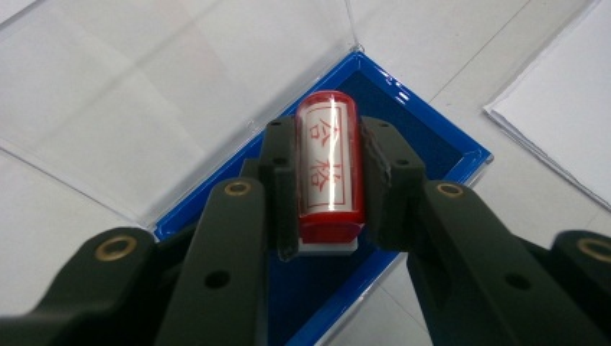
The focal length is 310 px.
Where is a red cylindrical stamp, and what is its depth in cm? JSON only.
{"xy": [329, 170], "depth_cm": 10.0}
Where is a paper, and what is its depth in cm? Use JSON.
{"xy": [552, 108], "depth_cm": 15.7}
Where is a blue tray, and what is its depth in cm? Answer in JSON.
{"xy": [317, 284], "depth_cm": 12.9}
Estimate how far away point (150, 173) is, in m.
0.163
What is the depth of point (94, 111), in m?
0.178
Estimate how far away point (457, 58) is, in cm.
17.4
